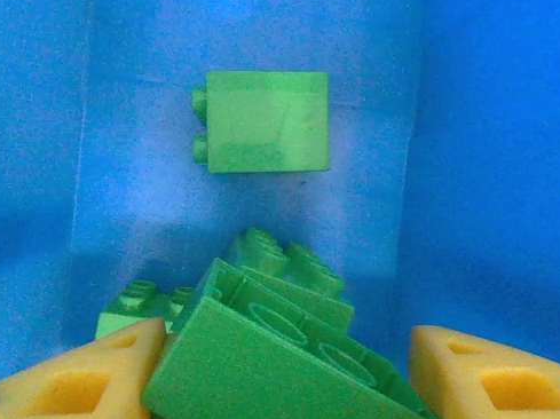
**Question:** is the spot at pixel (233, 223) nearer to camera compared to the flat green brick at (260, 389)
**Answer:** no

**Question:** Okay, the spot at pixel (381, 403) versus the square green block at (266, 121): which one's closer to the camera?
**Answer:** spot at pixel (381, 403)

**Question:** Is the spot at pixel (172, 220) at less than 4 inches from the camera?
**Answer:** no

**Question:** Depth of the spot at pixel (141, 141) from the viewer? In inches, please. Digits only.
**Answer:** 6.6

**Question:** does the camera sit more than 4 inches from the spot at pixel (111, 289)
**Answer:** yes

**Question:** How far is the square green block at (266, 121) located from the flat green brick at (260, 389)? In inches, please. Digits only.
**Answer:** 3.4

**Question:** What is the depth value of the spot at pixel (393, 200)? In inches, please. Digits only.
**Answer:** 7.0

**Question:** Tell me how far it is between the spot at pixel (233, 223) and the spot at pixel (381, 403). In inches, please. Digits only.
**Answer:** 4.4

